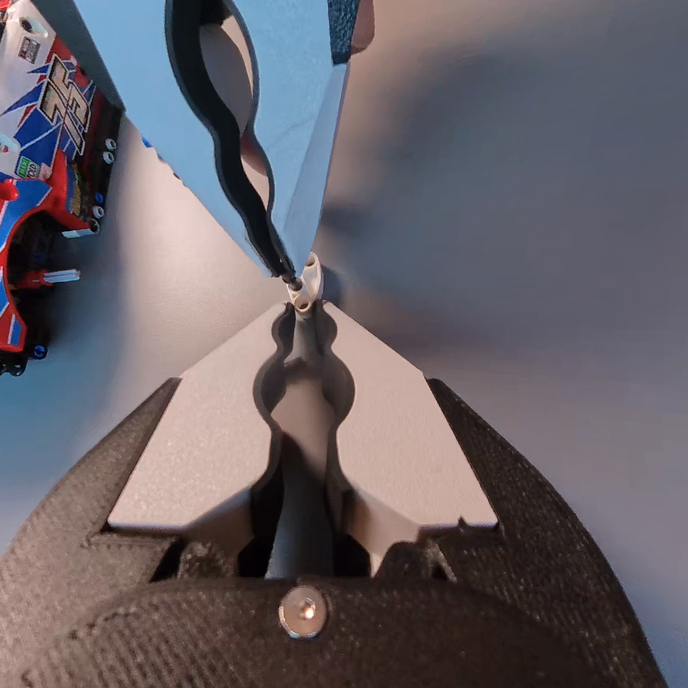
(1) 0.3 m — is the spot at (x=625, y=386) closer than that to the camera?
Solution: yes
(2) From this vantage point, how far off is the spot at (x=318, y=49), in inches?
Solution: approximately 3.5 in
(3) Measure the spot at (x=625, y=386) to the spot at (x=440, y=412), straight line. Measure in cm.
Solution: approximately 8.2 cm
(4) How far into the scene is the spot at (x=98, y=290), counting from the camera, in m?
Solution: approximately 0.174 m
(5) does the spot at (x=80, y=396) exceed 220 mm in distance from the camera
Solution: no
